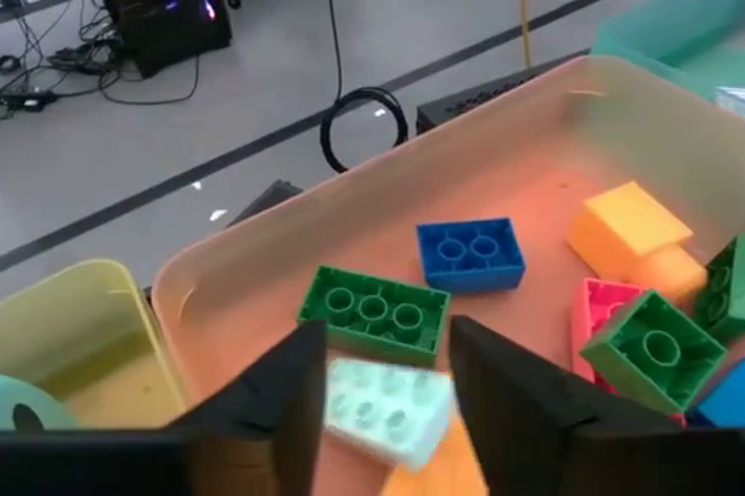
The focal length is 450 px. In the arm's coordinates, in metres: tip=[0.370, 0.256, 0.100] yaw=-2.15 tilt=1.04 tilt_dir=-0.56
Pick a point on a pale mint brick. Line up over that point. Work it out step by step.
Pale mint brick: at (381, 405)
Going straight down, the gripper lands at: (379, 425)
Offset right in the image ≈ 0.001 m
Offset up in the image ≈ 0.009 m
Image right, in the arm's axes = (cos(yaw), sin(yaw)) = (cos(-2.15), sin(-2.15)) = (-0.547, -0.837)
Image up, in the arm's axes = (-sin(yaw), cos(yaw)) = (0.837, -0.547)
Move = offset right · image right + offset up · image up = 0.001 · (-0.547, -0.837) + 0.009 · (0.837, -0.547) = (0.007, -0.006) m
New position = tip + move = (0.370, 0.256) + (0.007, -0.006) = (0.377, 0.250) m
Distance to move = √(0.007² + (-0.006)²) = 0.009 m
Already lined up (within 0.02 m)? 0.009 < 0.02, so yes
